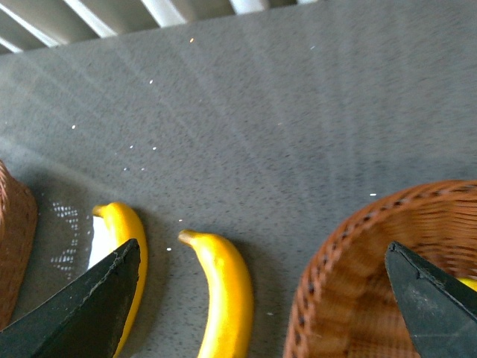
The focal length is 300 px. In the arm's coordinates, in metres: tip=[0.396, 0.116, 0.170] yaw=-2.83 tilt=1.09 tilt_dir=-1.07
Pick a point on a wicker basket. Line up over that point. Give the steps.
Wicker basket: at (345, 315)
Where the gripper would land: (312, 307)
Offset right in the picture ≈ 0.021 m
Offset up in the picture ≈ 0.000 m
Picture right, in the arm's axes = (cos(yaw), sin(yaw)) = (cos(-2.83), sin(-2.83)) = (-0.952, -0.307)
Picture up, in the arm's axes = (-sin(yaw), cos(yaw)) = (0.307, -0.952)
Move = offset right × picture right + offset up × picture up = 0.021 × (-0.952, -0.307) + 0.000 × (0.307, -0.952) = (-0.020, -0.006) m
New position = tip + move = (0.396, 0.116) + (-0.020, -0.006) = (0.376, 0.110) m
Length of the move = √((-0.020)² + (-0.006)²) = 0.021 m
Already lined up (within 0.02 m)? 0.021 ≥ 0.02, so no
